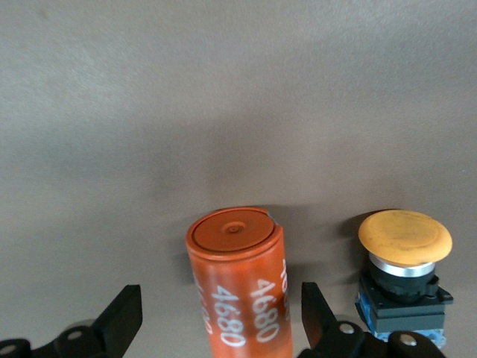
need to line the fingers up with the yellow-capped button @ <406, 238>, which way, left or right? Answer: Pretty sure it's right.
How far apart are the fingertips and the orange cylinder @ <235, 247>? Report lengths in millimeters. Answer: It measures 53 millimeters.
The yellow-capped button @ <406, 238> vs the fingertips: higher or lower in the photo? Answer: The yellow-capped button @ <406, 238> is higher in the photo.
